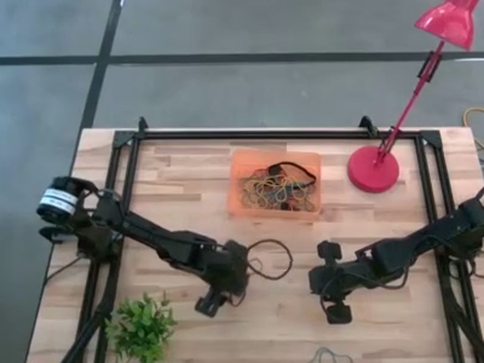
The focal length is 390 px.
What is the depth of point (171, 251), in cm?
77.9
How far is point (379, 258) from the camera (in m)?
0.766
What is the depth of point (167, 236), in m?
0.771
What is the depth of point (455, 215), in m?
0.685
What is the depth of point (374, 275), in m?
0.768
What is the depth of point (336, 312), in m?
0.849
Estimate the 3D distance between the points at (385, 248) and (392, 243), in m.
0.017
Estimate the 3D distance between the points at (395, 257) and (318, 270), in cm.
17.3
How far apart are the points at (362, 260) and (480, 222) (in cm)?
23.1
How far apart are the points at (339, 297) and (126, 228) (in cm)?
48.9
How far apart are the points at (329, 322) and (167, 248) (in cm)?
38.9
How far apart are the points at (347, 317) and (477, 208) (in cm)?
36.8
